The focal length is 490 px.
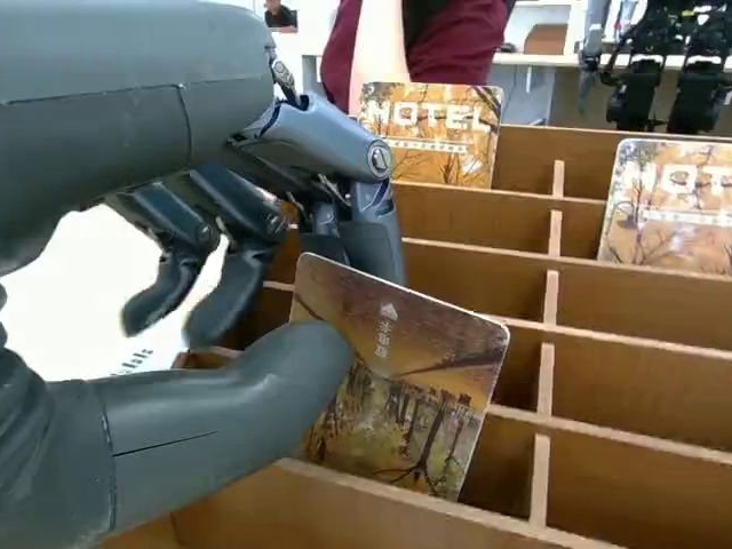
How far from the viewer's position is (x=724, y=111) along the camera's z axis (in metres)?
1.78

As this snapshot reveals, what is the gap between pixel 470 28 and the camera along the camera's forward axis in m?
0.67

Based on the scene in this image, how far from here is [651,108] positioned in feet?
5.84

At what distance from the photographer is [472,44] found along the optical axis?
2.223 ft
